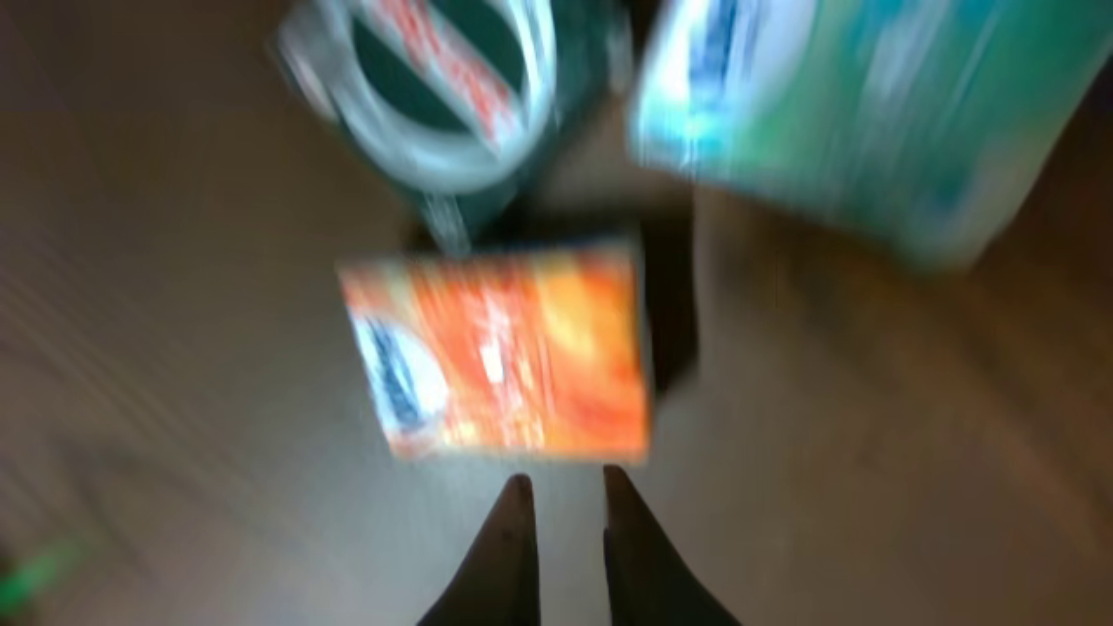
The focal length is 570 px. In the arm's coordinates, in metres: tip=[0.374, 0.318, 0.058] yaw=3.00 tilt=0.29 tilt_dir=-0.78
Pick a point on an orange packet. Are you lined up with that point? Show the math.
Orange packet: at (499, 332)
Spot straight below the gripper: (593, 412)
Gap right in the picture: about -0.022 m
Gap up in the picture: about 0.019 m
Picture right, in the arm's axes = (cos(yaw), sin(yaw)) = (cos(3.00), sin(3.00)) = (-0.990, 0.141)
Picture up, in the arm's axes = (-sin(yaw), cos(yaw)) = (-0.141, -0.990)
Move = gap right * picture right + gap up * picture up = -0.022 * (-0.990, 0.141) + 0.019 * (-0.141, -0.990) = (0.019, -0.022) m
New position = tip + move = (0.374, 0.318) + (0.019, -0.022) = (0.393, 0.296) m
Distance to move = sqrt(0.019^2 + (-0.022)^2) = 0.029 m
Lined up (within 0.02 m)? 0.029 >= 0.02, so no
